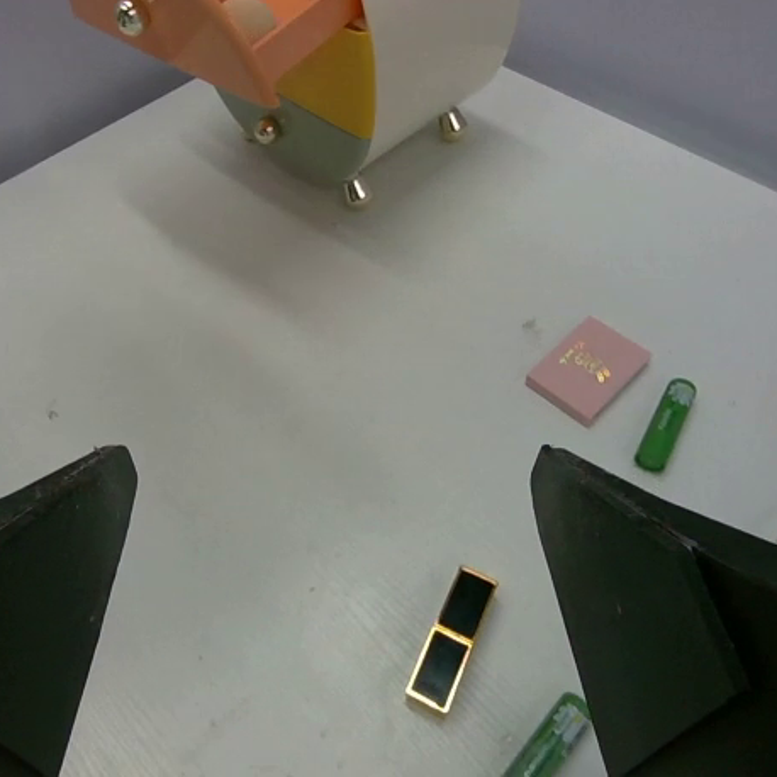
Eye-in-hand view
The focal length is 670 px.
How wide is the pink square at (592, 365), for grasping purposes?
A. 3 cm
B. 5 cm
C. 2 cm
B
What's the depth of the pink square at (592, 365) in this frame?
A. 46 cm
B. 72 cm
A
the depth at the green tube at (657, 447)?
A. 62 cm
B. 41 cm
B
